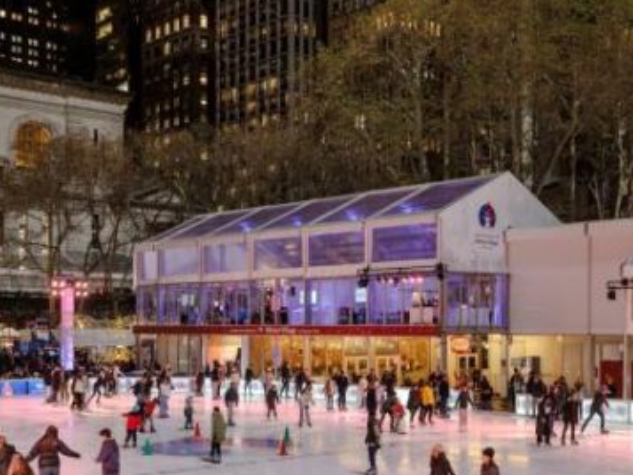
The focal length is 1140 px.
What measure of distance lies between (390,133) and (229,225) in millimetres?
9858

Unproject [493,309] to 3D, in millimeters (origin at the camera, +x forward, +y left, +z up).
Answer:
(42754, -6682, -2698)

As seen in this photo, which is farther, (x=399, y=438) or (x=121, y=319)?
(x=121, y=319)

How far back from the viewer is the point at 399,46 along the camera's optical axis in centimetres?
5816

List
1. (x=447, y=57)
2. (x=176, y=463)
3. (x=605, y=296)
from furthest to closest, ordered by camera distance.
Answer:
(x=447, y=57)
(x=605, y=296)
(x=176, y=463)

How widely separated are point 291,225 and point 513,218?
9872 millimetres

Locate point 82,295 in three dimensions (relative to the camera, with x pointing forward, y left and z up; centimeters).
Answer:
(6058, 1226, -300)

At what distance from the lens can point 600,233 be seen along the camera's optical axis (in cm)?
3919

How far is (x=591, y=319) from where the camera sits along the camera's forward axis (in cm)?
3903

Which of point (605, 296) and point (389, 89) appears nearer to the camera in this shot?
point (605, 296)

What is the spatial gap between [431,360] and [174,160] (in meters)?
29.2

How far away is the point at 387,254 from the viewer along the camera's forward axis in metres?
44.7

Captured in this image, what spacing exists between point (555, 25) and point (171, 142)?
26.3 meters

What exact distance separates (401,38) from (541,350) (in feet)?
70.8

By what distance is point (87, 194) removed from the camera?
6932cm

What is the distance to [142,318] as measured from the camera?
5856 cm

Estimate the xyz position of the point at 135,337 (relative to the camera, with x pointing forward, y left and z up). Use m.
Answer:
(59.08, 9.24, -5.11)

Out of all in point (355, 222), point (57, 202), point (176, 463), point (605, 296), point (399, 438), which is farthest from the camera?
point (57, 202)

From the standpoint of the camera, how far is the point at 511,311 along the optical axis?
140ft

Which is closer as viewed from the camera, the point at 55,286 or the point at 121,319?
the point at 55,286

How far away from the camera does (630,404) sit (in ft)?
112

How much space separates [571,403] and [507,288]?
14.8 m

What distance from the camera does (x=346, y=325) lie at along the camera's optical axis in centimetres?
4525
